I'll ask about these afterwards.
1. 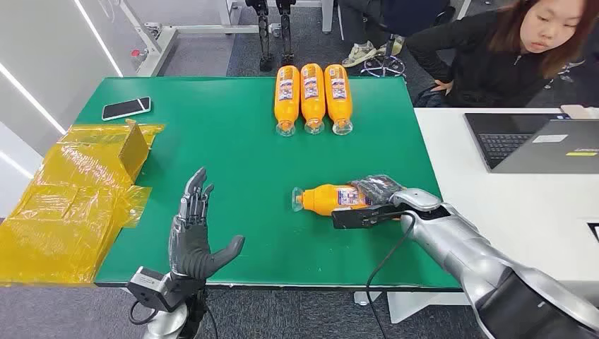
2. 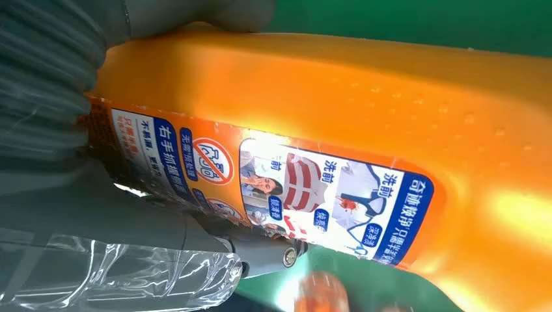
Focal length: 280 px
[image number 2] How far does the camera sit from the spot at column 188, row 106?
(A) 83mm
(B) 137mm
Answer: A
